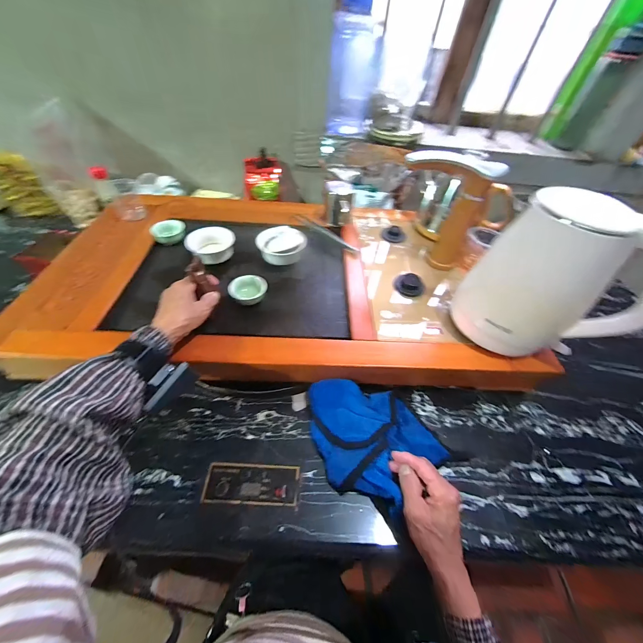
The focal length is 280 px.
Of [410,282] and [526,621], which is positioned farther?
[526,621]

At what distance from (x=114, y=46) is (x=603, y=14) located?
1214mm

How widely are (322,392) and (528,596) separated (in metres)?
1.228

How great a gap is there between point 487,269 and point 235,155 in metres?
0.686

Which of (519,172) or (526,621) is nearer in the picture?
(519,172)

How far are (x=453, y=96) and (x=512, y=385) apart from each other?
78.8cm

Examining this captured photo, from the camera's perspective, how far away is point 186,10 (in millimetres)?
553

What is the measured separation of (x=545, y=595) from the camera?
93.8 centimetres

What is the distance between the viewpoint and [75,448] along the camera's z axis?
9.29 inches

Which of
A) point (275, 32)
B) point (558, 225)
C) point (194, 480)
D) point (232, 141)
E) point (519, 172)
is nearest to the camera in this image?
point (558, 225)

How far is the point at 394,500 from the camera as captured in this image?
0.331 metres

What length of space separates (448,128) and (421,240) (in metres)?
0.386

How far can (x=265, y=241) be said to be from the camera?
0.519 meters

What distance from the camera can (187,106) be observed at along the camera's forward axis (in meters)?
0.652

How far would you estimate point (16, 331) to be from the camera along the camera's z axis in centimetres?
39.0

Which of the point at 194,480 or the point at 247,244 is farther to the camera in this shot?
the point at 247,244

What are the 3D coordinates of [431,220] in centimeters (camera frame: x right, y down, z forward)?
(25.3, -23.2, 63.3)

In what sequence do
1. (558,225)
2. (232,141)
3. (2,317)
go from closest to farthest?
(558,225), (2,317), (232,141)

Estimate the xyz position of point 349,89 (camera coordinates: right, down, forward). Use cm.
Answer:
(7.0, -59.3, 70.3)

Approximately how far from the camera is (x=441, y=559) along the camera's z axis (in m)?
0.287

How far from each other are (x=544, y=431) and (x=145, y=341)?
58.6 cm

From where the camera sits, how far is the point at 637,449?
0.426 metres

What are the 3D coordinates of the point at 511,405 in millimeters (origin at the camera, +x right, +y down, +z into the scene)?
(318, 141, 462)
